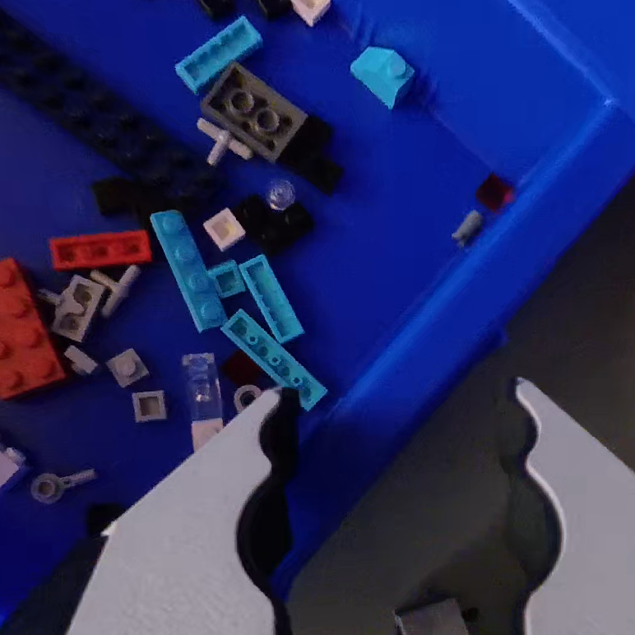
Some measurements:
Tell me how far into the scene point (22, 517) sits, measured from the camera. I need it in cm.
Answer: 17.5 cm
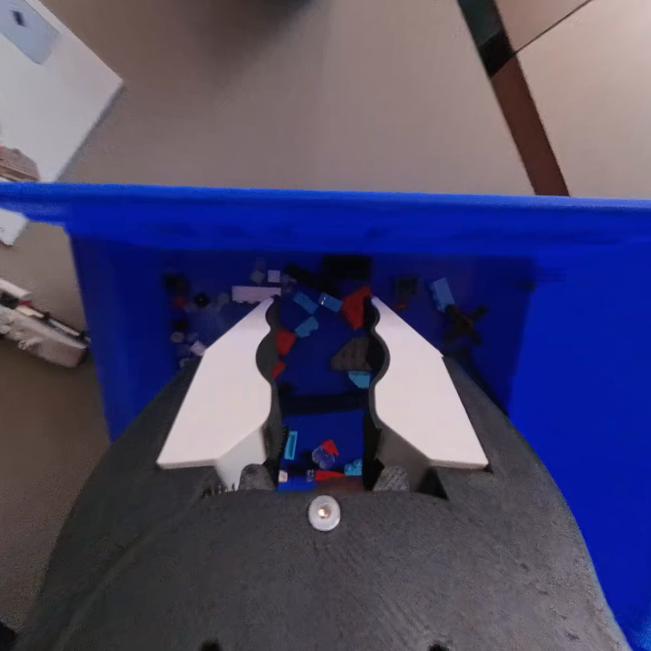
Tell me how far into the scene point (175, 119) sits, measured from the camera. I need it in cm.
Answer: 16.5 cm
